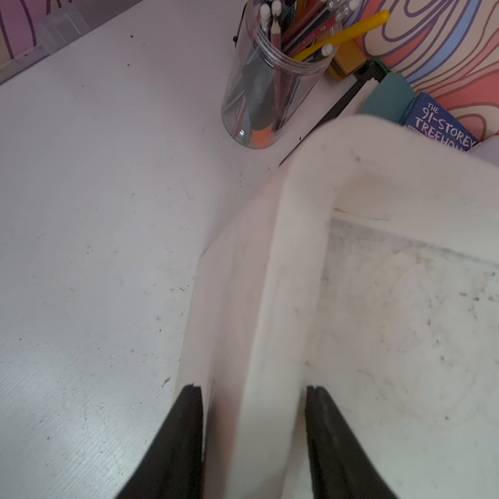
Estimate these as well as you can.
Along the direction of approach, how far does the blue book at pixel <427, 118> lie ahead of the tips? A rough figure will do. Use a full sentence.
Counting only the direction the gripper points, the blue book at pixel <427, 118> is ahead of the jaw tips by 0.36 m.
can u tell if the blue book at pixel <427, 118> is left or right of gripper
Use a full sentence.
From the hand's current position, the blue book at pixel <427, 118> is to the right.
